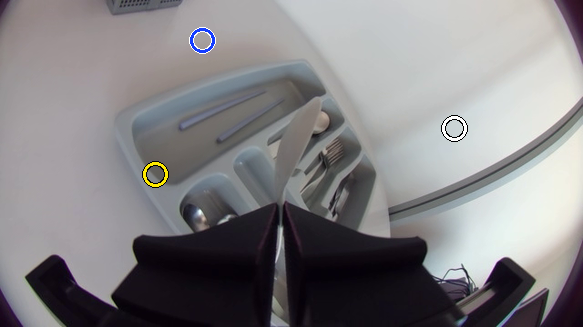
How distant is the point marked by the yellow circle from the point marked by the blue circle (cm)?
They're about 24.0 cm apart.

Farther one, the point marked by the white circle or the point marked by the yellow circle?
It would be the point marked by the white circle.

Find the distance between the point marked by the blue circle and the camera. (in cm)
Approximately 28.8 cm.

